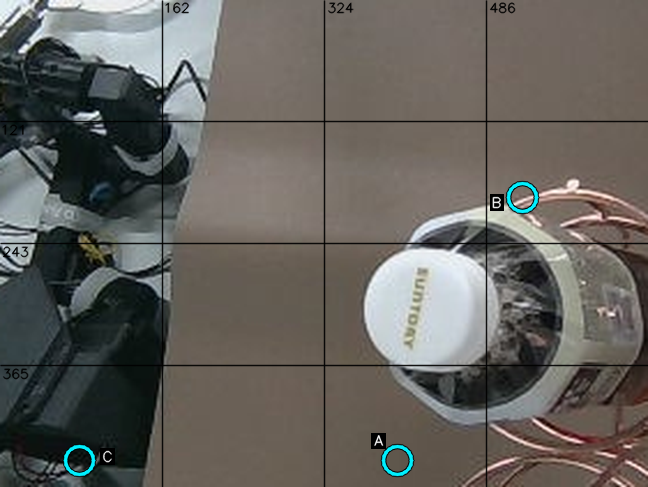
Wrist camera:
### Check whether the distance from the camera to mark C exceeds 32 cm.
yes

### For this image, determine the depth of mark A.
56.8 cm

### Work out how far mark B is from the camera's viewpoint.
56.5 cm

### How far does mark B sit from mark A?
15.5 cm

